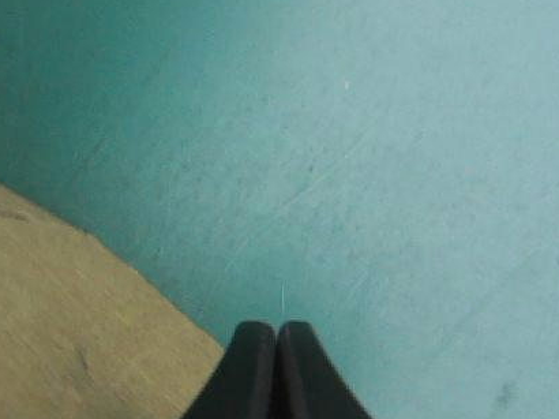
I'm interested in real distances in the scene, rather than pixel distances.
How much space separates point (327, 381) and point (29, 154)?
0.215 m

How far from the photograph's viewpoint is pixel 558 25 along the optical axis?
289 mm

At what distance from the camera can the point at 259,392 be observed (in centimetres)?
9.4

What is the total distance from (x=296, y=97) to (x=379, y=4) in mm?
54

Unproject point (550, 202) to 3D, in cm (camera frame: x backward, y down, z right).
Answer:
(-28.0, -0.3, 11.1)

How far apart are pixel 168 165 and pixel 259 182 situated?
3.8 cm

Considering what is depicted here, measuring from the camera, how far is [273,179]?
277 mm

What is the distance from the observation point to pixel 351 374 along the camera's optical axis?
270 millimetres

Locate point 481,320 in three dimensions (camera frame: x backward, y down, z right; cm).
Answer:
(-27.4, 4.4, 8.1)

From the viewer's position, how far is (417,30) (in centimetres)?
28.7

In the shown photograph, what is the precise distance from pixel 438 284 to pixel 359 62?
9.8 centimetres

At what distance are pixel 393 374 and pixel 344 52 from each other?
13.4 cm

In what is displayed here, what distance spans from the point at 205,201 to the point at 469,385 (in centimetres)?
12.8

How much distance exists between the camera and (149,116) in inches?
10.97

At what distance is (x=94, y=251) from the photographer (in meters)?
0.253

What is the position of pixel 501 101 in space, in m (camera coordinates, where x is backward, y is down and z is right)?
(-0.284, -0.045, 0.093)

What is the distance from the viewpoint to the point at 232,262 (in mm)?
273

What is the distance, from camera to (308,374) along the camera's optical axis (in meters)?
0.098
